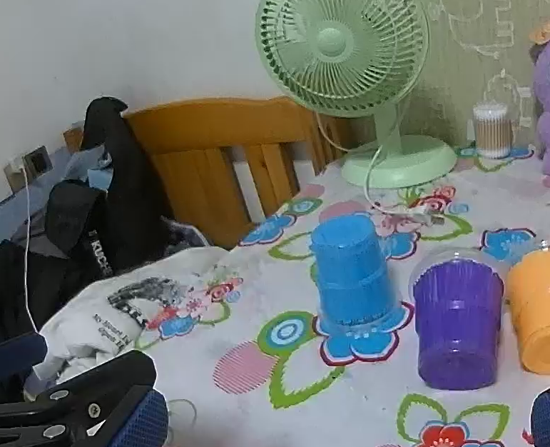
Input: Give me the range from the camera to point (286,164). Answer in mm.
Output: ~875 mm
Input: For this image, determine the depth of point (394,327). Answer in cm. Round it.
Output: ~35 cm
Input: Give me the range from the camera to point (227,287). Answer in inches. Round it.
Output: ~19 in
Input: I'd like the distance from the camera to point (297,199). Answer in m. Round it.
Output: ~0.63 m
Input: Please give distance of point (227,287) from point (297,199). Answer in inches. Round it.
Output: ~8 in
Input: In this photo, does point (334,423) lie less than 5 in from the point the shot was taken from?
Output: no
